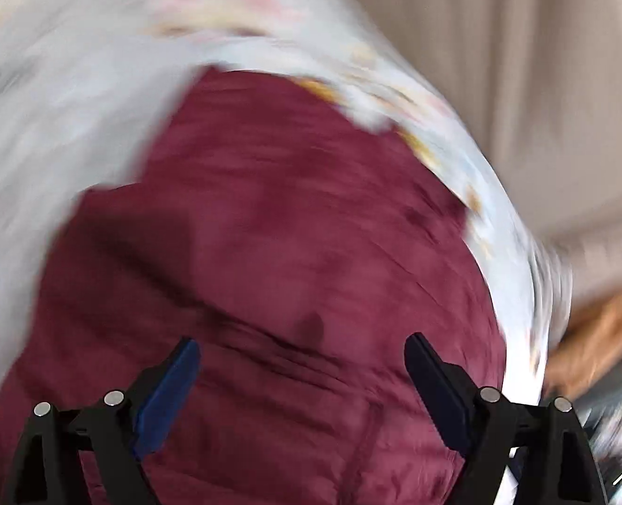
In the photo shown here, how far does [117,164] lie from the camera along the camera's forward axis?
157 millimetres

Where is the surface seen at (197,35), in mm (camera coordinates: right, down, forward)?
(-123, -244, 238)

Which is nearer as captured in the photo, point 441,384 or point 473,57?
point 441,384

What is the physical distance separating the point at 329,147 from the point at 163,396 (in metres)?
0.25

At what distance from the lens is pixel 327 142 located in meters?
0.27

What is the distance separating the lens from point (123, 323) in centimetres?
13.3

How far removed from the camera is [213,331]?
16.2 cm

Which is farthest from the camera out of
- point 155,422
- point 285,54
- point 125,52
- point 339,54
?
point 339,54

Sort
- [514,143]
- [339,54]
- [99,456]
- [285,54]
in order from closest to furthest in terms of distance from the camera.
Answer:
1. [99,456]
2. [285,54]
3. [339,54]
4. [514,143]

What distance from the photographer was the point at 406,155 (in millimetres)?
332

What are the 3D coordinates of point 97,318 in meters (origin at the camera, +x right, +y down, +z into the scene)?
(-0.117, 0.036, 0.124)

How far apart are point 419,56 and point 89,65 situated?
512 mm

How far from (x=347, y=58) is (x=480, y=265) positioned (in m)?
0.40

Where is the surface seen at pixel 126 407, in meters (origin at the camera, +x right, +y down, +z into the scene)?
(-0.050, 0.042, 0.059)

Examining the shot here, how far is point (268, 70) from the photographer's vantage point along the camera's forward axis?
0.918 ft

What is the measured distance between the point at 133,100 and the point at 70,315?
0.560ft

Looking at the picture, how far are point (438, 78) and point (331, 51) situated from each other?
0.22 metres

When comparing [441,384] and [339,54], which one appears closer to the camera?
[441,384]

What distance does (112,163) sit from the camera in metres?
0.15

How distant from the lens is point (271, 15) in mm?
308

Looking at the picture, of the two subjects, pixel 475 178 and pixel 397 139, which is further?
pixel 475 178

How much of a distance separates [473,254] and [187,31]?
49.7 cm

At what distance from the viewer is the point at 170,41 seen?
217mm
